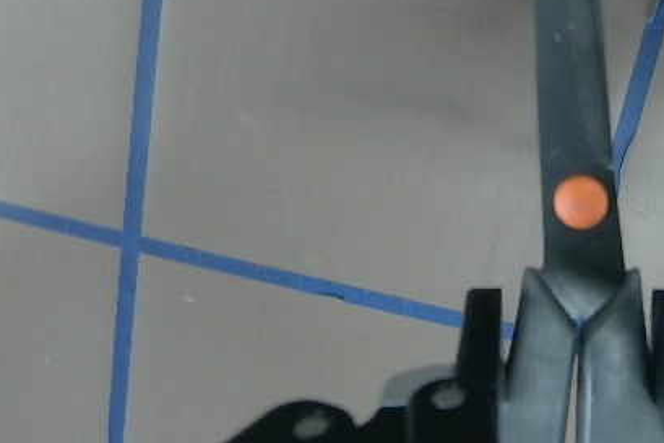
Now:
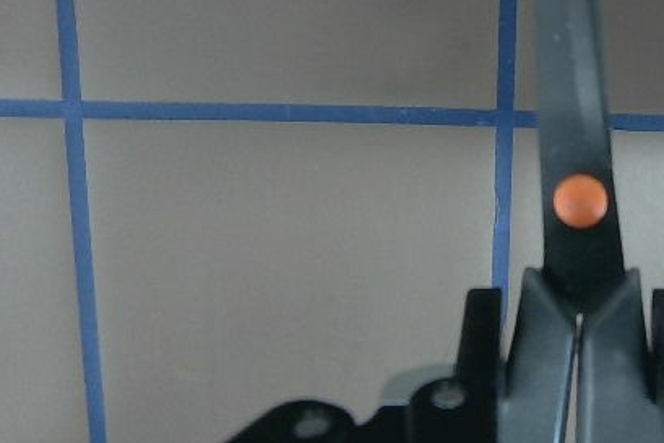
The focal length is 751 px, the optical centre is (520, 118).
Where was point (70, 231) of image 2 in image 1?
out of view
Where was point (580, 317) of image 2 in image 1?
moved
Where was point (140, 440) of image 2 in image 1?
[195, 182]
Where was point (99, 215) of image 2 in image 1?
out of view
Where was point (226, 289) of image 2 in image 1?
[323, 27]
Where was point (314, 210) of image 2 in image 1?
out of view
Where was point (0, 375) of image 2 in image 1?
[55, 73]
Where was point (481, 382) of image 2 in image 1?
on the gripper
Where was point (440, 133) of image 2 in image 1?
out of view
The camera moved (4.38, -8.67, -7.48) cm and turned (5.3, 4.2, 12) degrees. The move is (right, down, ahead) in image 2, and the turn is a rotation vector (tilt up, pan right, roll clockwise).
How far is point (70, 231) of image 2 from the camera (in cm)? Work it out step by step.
Match in image 1: out of view, so can't triangulate
Depth: about 42.5 cm
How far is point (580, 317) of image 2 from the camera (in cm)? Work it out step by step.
Match in image 1: it moved, so can't triangulate
Depth: about 14.7 cm
